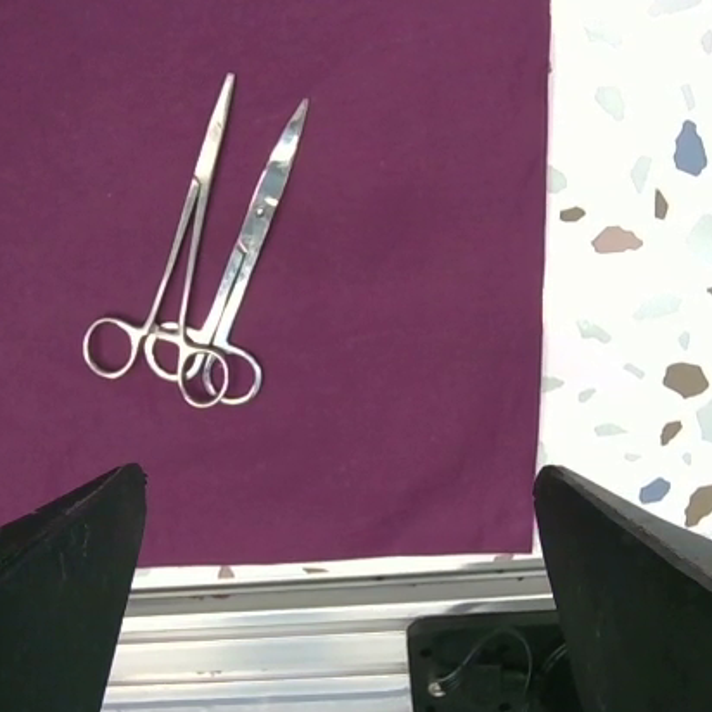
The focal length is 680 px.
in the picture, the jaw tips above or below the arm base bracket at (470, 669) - above
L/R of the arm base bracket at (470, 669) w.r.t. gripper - right
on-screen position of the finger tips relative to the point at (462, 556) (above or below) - above
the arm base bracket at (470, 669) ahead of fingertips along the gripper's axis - 4 centimeters
